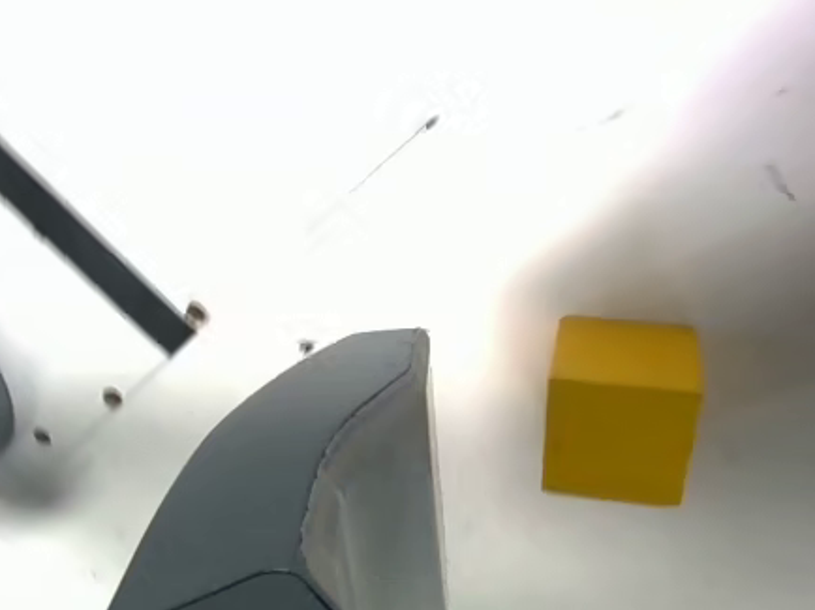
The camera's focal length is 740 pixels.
Jaw opening for the yellow cube near column 624, row 385, in cm? -> It's about 4.0 cm across.
